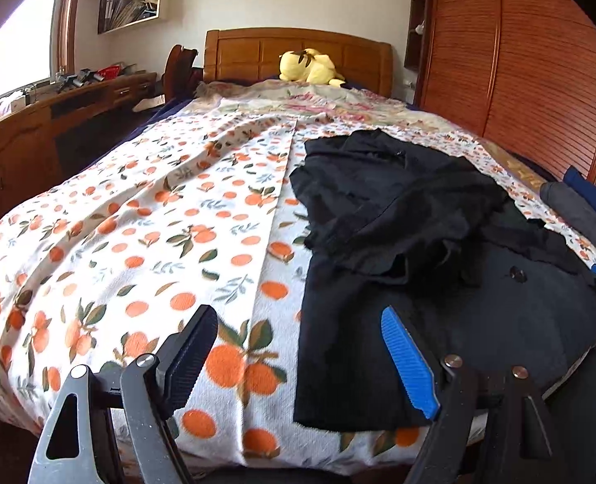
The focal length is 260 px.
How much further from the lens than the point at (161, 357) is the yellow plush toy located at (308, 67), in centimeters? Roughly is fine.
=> 129 centimetres
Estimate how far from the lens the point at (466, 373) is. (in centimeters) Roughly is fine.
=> 6 centimetres
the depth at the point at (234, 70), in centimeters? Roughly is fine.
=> 146 centimetres
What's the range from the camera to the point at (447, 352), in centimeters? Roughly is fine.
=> 14 centimetres
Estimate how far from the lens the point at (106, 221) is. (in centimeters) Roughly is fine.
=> 25 centimetres
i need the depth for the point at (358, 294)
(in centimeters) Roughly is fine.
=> 17 centimetres
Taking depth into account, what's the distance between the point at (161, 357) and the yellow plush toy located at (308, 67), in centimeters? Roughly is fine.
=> 174 centimetres
